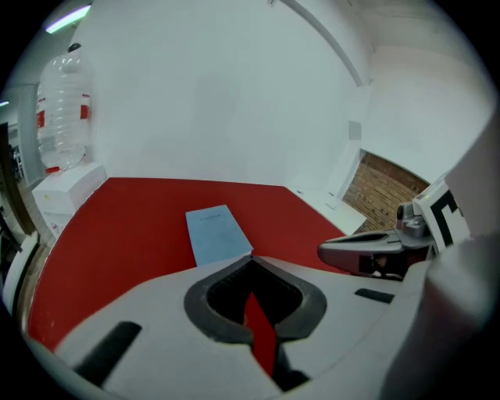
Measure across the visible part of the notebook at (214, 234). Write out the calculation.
Actual size ≈ 16.5 cm
Edges: (189, 240), (241, 229)
Apparent size = sqrt((241 - 189)^2 + (240 - 229)^2) = 53 px
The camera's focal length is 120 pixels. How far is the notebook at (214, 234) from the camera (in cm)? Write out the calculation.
Depth = focal length * actual size / apparent size = 120 * 16.5 / 53 = 37.4 cm
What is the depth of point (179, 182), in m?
0.560
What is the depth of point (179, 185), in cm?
53.4
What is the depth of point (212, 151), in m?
0.599
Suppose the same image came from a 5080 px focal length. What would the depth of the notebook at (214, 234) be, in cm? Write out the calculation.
Depth = focal length * actual size / apparent size = 5080 * 16.5 / 53 = 1581.5 cm
